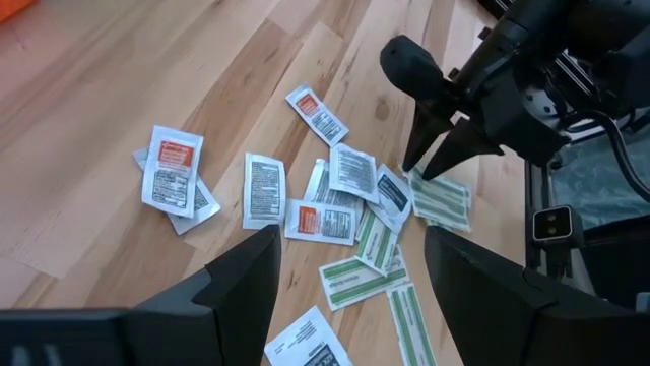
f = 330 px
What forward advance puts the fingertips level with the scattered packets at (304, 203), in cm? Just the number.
15.5
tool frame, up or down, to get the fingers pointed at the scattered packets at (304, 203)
down
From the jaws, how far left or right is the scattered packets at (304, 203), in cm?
3.0 left
